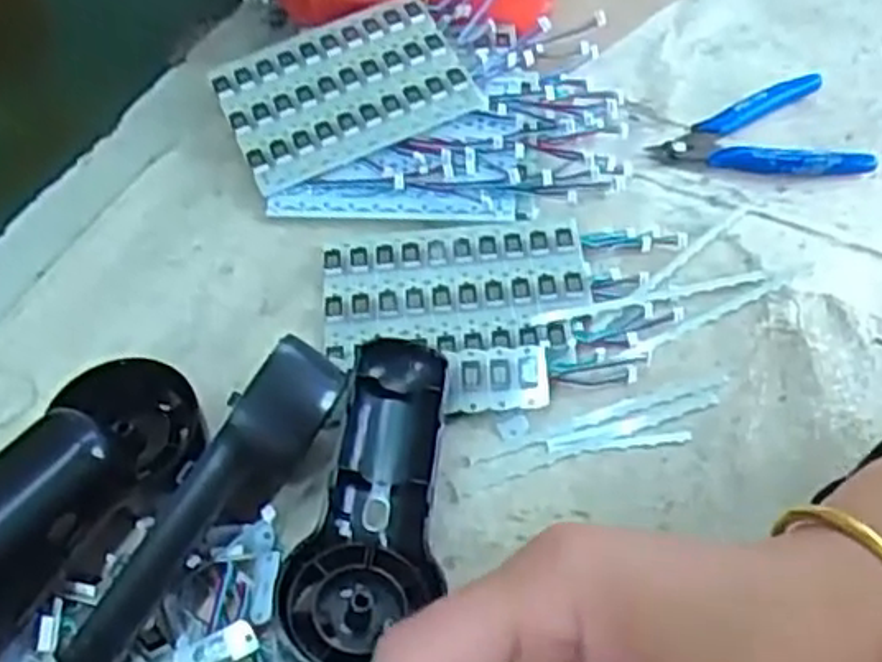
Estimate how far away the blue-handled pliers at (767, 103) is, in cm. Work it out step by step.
Opposite edges: (651, 153), (875, 155)
Actual size across the view ~ 12.3 cm
Size in the image = sqrt((875 - 651)**2 + (155 - 153)**2) = 224 px
Focal length ~ 990 px
Distance from the camera = focal length * actual size / size in the image = 990 * 12.3 / 224 = 54.4 cm
